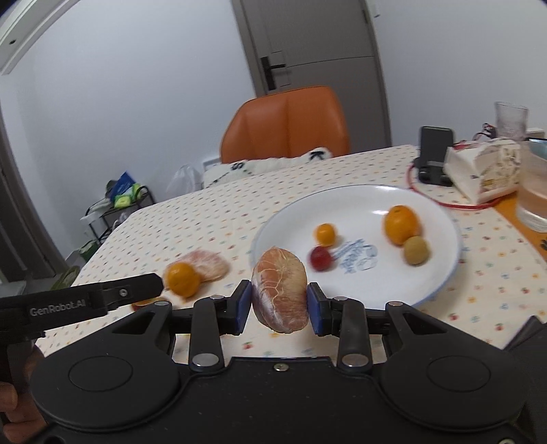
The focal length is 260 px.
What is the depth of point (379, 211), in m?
0.290
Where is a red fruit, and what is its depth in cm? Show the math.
Position in the image: (320, 258)
Endpoints: (313, 248), (327, 269)
Apparent size = sqrt((327 - 313)^2 + (269 - 248)^2) = 25 px
True size: about 2.5 cm
Depth = focal length * true size / apparent size = 260 * 2.5 / 25 = 26.0 cm
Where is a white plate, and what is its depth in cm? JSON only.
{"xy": [359, 195], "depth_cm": 30.6}
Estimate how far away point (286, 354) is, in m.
0.185
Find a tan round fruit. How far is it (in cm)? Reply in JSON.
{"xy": [416, 250], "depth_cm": 21.2}
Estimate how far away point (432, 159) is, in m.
0.354
